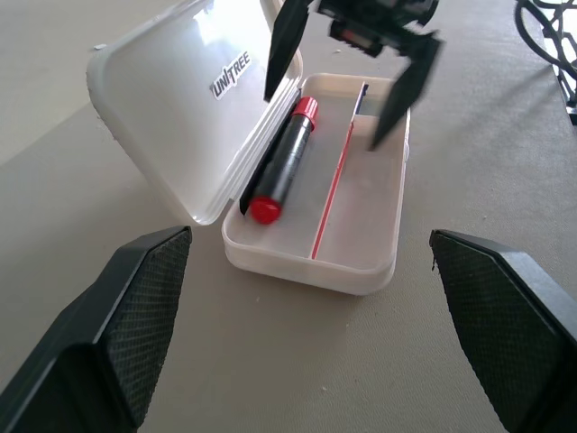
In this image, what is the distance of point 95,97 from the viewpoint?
0.135 meters

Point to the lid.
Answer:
(180, 108)

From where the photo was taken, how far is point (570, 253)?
0.571 feet

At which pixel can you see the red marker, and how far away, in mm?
[282, 161], 219 mm

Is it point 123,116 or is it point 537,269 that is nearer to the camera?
point 537,269

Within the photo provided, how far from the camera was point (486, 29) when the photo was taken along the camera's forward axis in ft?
1.266

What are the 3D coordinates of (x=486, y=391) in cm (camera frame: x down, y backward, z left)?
(3.7, -7.4, -4.2)

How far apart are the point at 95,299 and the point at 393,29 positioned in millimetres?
210

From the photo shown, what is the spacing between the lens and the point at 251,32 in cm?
23.8

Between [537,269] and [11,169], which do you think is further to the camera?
[11,169]

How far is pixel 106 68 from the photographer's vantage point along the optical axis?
0.138m

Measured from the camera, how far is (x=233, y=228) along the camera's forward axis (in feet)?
0.629

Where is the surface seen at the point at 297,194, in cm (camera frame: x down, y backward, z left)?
(-1.4, -21.8, -0.6)

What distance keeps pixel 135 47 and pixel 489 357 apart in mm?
169

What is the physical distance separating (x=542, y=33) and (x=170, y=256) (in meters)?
0.448

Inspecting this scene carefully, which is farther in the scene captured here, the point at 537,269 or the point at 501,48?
the point at 501,48

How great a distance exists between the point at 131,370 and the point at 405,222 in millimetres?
162

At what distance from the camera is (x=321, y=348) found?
147mm

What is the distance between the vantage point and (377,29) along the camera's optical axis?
205mm
